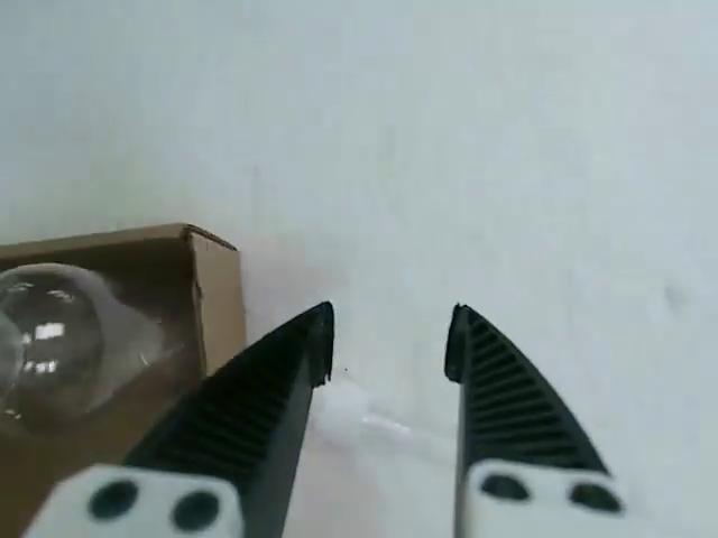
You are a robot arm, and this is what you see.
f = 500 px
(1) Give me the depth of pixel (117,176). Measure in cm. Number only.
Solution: 22.9
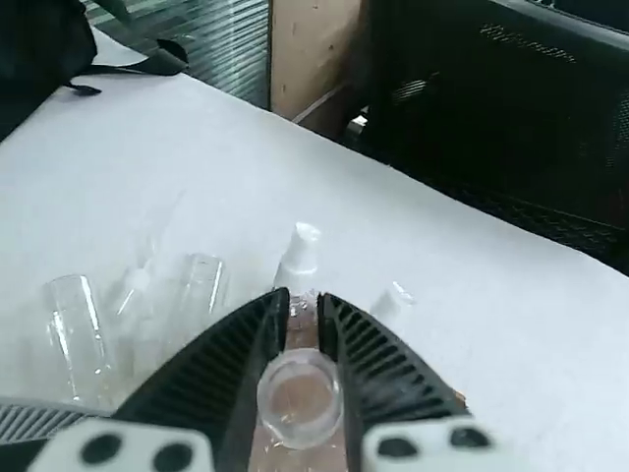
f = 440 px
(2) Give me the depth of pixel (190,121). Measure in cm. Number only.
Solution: 53.5
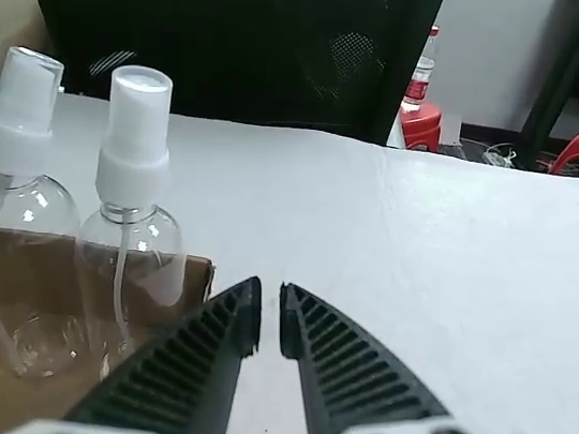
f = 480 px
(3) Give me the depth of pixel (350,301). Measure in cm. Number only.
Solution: 31.7
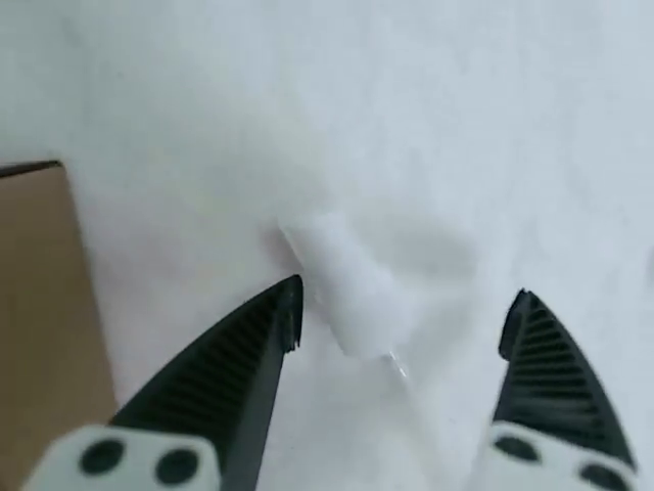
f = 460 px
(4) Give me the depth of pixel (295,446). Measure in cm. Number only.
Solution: 16.7
